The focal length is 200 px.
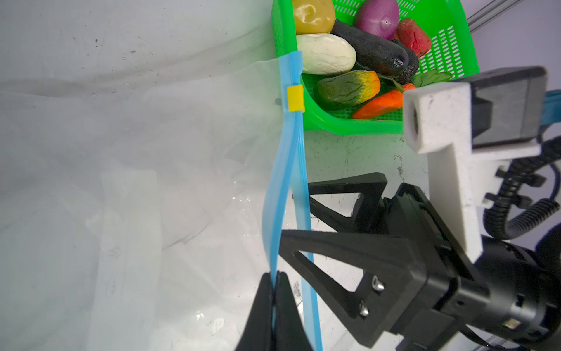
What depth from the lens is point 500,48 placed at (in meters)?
0.53

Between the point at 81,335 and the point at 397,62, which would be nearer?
the point at 81,335

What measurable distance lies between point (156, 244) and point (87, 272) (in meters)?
0.06

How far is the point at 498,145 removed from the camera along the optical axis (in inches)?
3.63

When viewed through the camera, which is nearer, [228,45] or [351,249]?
[351,249]

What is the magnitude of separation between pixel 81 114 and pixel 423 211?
0.32 meters

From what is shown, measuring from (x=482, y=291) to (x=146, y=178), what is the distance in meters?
0.27

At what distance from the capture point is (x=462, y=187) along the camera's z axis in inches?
3.98

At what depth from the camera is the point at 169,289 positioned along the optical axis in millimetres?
210

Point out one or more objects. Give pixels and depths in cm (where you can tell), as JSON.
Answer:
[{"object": "zipper", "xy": [280, 182]}, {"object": "green basket", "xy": [349, 129], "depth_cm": 20.9}]

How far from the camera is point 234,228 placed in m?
0.24

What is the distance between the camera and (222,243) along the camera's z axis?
0.24 meters

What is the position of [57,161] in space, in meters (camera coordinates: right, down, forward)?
(-0.213, -0.011, 0.192)

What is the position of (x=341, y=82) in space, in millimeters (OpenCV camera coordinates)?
(96, -123, 286)

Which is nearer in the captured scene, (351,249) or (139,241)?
(351,249)

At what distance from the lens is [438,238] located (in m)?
0.11

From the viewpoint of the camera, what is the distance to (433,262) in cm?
9.7

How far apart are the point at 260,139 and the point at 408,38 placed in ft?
1.10
